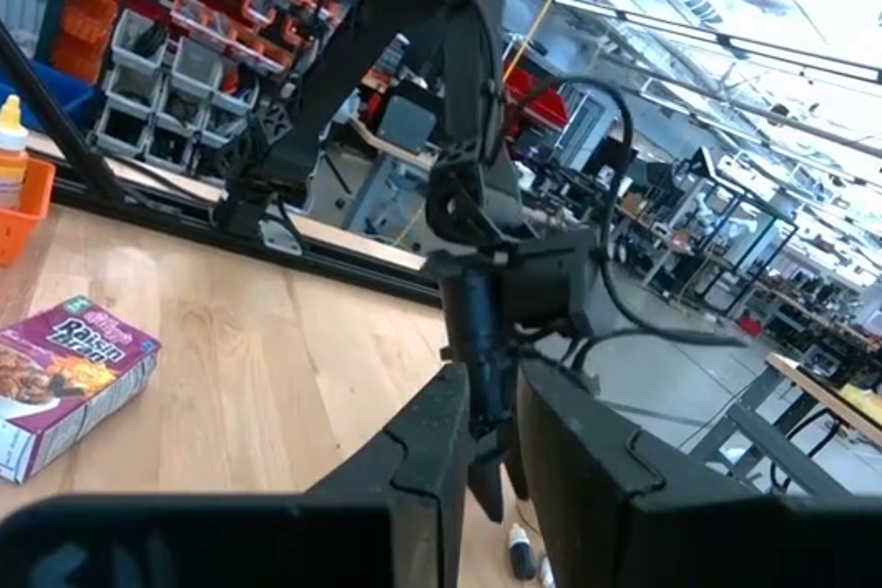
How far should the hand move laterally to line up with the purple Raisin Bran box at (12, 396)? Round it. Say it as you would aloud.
Left: twenty-four centimetres

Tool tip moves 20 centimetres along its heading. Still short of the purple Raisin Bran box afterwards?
No

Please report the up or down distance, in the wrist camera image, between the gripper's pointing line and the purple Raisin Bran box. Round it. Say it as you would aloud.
Down: ten centimetres

